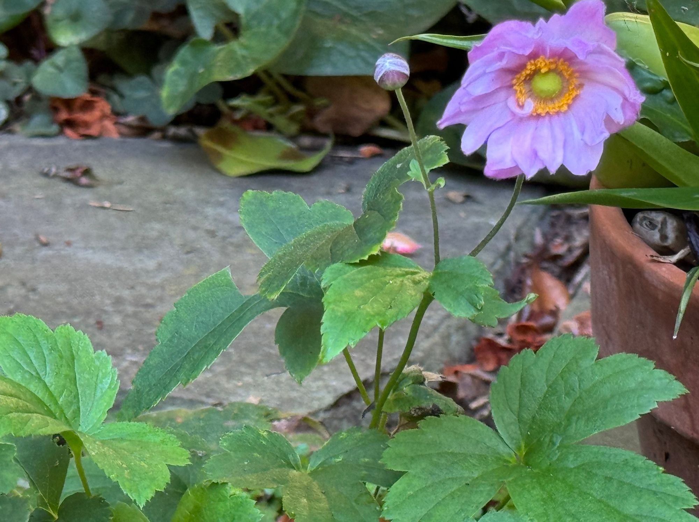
Could you tell me how far apart the green plant stem at column 422, row 171 and the serrated green leaf at column 573, row 394 really are?
Answer: 9 centimetres
I need the actual distance from the yellow stamen ring at column 546, row 85 to point column 519, row 82, not the on-screen one.
Answer: 1 centimetre
Distance of the yellow stamen ring from the lens?
Answer: 35 centimetres
Looking at this photo, what's the depth of the serrated green leaf at column 573, row 394?
Answer: 34 centimetres
